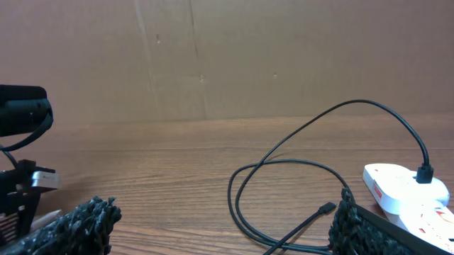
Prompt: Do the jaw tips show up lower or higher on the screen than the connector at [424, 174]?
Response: lower

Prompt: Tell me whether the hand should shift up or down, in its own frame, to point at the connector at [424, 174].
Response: down

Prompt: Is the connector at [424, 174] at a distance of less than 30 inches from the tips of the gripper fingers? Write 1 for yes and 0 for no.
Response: 1

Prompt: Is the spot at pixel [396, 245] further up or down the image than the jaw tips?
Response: down

